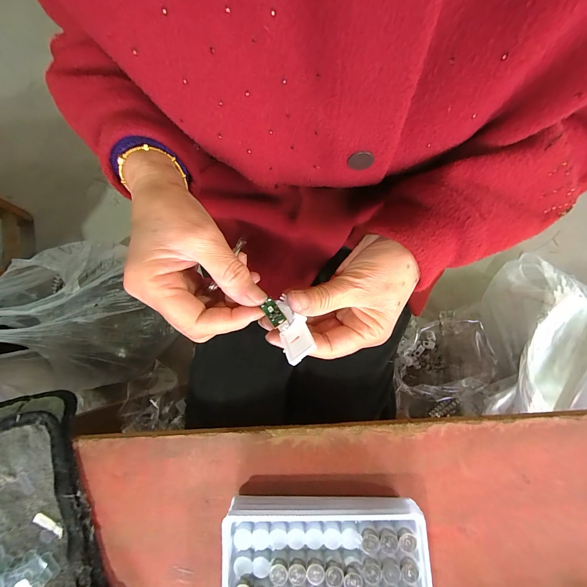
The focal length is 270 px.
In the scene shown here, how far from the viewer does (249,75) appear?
17.8 cm

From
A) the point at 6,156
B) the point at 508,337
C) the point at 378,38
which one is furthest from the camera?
the point at 6,156

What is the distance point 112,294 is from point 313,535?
644mm

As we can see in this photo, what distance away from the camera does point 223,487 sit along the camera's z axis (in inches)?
8.10

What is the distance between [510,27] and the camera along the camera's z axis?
132mm

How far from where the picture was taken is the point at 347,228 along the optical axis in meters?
0.306

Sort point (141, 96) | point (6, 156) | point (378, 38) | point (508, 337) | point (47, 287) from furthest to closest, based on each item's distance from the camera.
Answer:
1. point (6, 156)
2. point (47, 287)
3. point (508, 337)
4. point (141, 96)
5. point (378, 38)

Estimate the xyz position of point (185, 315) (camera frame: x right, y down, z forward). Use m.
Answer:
(-0.065, 0.013, 0.162)

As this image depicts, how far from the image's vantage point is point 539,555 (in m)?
0.189

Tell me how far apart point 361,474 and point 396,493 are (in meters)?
0.027

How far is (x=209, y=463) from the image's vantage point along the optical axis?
20.8 cm

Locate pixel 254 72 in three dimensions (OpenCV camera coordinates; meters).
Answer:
(-0.026, -0.144, 0.177)

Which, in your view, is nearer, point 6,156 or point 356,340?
point 356,340

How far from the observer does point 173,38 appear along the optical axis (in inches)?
6.04

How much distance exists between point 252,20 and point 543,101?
0.181 metres

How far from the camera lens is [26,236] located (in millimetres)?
843

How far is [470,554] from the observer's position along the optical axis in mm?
190

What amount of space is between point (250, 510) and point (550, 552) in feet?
0.693

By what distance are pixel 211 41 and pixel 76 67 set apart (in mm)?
145

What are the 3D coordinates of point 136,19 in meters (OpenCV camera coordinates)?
(-0.085, -0.148, 0.146)

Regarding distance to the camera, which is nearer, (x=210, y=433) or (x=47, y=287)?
(x=210, y=433)

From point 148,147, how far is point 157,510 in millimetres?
271
